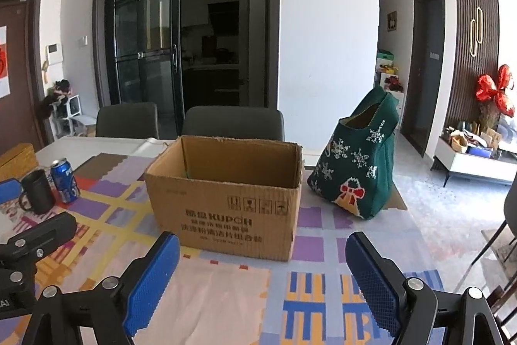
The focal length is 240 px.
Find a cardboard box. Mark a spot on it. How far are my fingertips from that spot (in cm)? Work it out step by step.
Where the fingertips would meet: at (264, 232), depth ~ 12.9 cm
Cardboard box: at (228, 196), depth ~ 31.8 cm
Ahead = object depth - fingertip depth = 31.8 - 12.9 = 18.9 cm
Right of the fingertips ~ -4.8 cm
Down from the fingertips ~ 0.3 cm
Straight-line distance = sqrt(ahead**2 + right**2 + down**2) = sqrt(18.9**2 + (-4.8)**2 + 0.3**2) = 19.5 cm
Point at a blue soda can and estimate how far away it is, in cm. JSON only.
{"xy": [62, 174], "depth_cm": 44.0}
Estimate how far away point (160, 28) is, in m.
1.472
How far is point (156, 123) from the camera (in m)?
0.968
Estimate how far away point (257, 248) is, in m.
0.366
